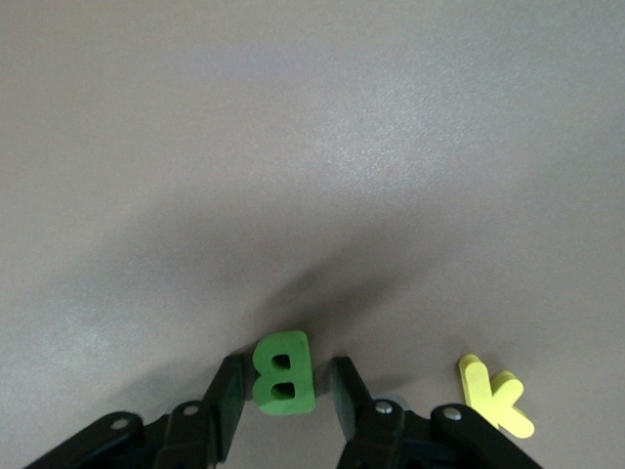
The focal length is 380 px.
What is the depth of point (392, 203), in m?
0.147
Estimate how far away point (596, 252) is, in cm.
14.4
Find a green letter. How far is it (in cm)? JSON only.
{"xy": [283, 391], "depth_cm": 15.2}
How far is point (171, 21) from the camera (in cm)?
14.5
